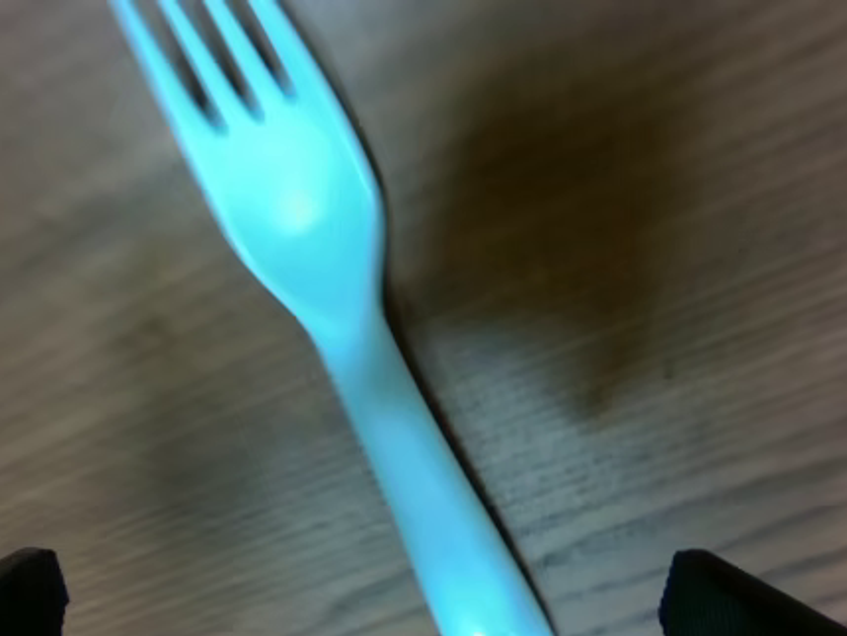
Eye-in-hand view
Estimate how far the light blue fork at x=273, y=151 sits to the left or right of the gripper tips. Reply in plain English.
Should be 12 mm left.
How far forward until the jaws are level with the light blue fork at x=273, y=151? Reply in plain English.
25 mm along the approach axis.
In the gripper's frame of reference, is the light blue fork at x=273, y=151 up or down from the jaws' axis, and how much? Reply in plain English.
Approximately 59 mm up.
